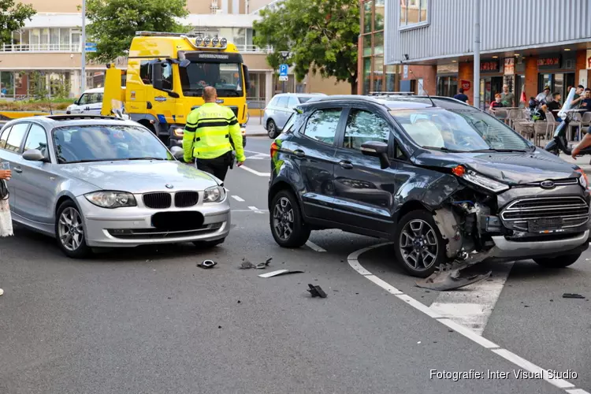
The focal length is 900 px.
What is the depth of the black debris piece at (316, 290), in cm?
771.9
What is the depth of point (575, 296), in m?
7.648
